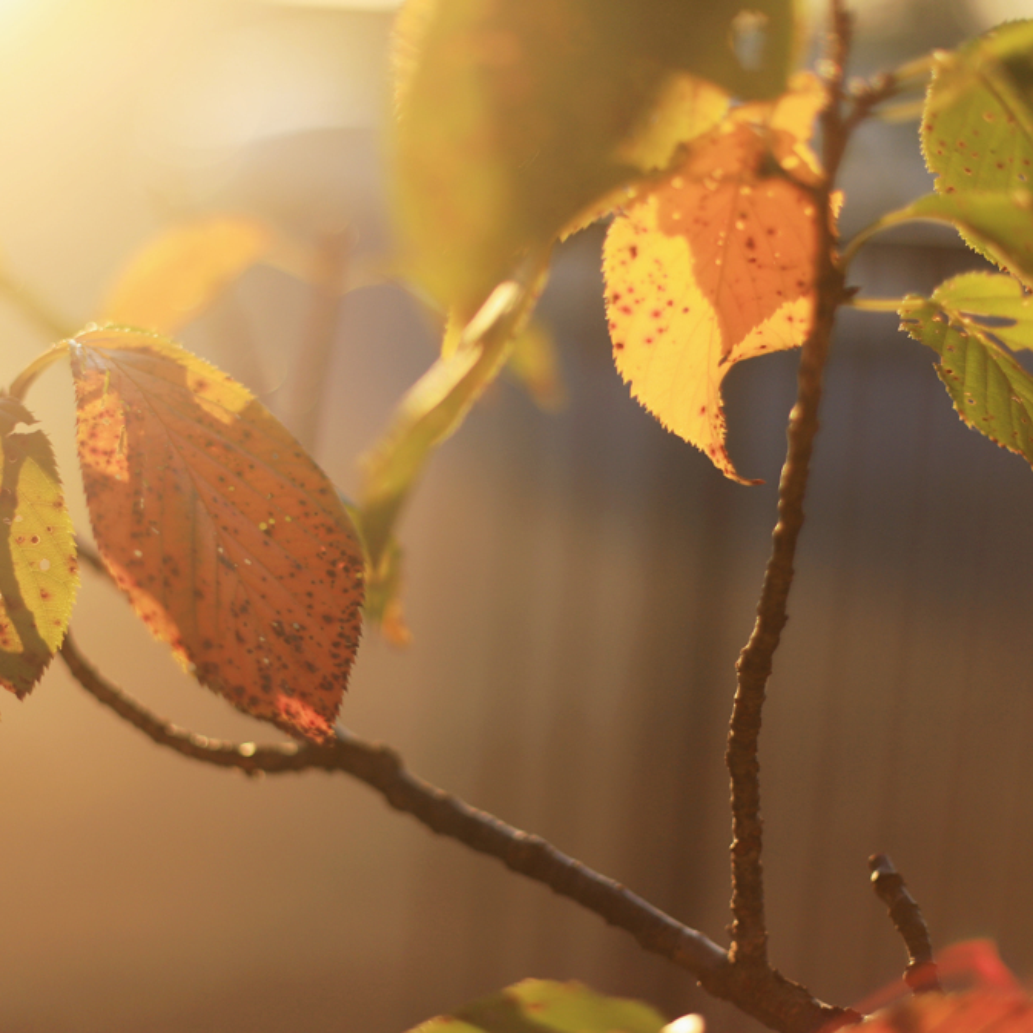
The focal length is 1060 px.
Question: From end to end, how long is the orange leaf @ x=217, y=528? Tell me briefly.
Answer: 8.1 cm or so.

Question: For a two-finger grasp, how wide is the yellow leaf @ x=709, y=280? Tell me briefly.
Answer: Just about 3.6 cm.

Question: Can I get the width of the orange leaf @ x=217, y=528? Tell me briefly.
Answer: I'd say 4.0 cm.

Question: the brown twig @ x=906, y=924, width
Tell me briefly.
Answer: Probably around 0.6 cm.

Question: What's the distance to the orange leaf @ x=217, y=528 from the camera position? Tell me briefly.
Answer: About 18.5 cm from the camera.

